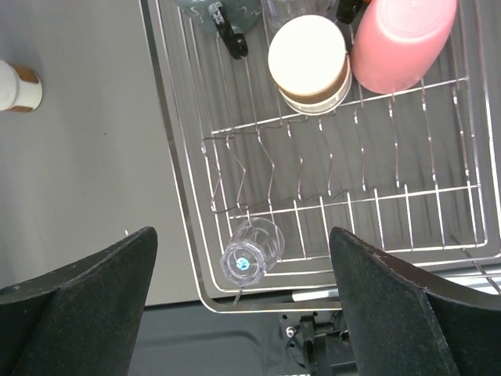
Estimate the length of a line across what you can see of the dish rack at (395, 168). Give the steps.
Actual size: about 38.0 cm
Opposite edges: (171, 161), (492, 131)
Apparent size = sqrt((492 - 171)^2 + (161 - 131)^2) = 322 px
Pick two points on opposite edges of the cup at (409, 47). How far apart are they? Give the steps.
Actual size: about 7.4 cm
Opposite edges: (353, 47), (442, 47)
Apparent size = 442 - 353 = 89 px
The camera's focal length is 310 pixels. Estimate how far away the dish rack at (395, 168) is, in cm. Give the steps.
Depth = focal length * actual size / apparent size = 310 * 38.0 / 322 = 36.6 cm
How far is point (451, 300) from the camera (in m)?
0.07
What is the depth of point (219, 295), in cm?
43.8
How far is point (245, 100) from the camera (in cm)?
38.9
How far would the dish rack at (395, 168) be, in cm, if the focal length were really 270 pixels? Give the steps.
Depth = focal length * actual size / apparent size = 270 * 38.0 / 322 = 31.9 cm
